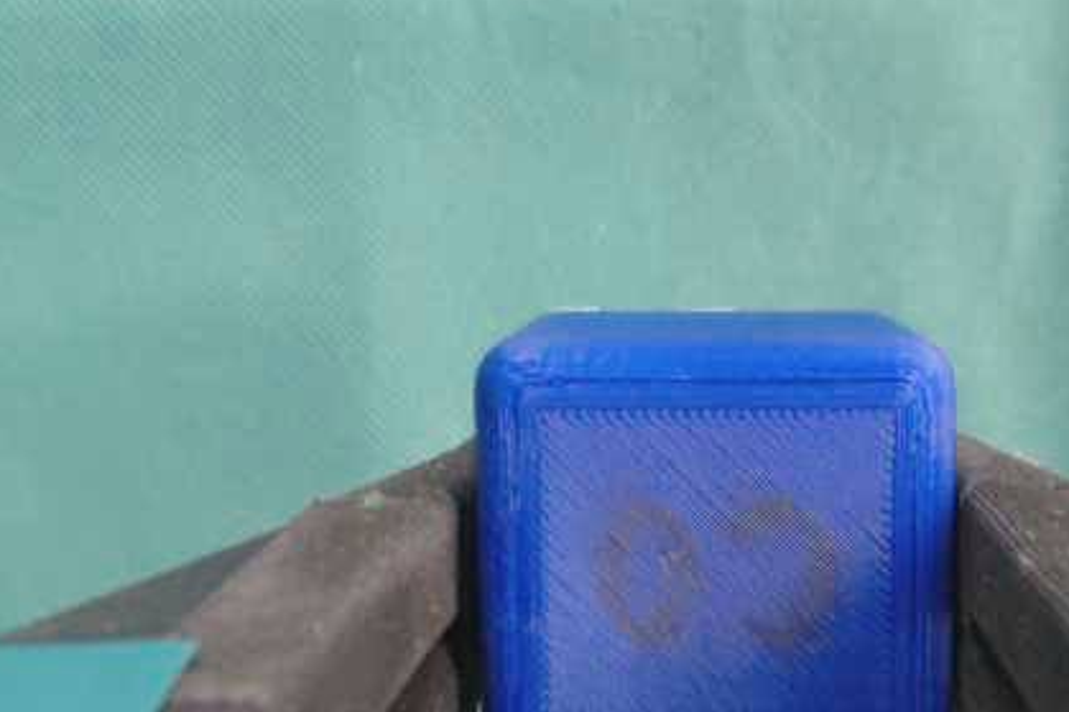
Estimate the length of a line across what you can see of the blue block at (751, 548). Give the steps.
Actual size ≈ 4.0 cm
Opposite edges: (478, 548), (952, 548)
Size in pixels = 952 - 478 = 474 px
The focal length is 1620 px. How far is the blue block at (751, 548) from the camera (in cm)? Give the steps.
Distance = focal length · actual size / size in pixels = 1620 · 4.0 / 474 = 13.7 cm
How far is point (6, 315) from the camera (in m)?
0.257
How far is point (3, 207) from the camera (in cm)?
25.6
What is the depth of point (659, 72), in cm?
25.7
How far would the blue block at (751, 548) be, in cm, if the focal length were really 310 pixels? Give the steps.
Distance = focal length · actual size / size in pixels = 310 · 4.0 / 474 = 2.6 cm
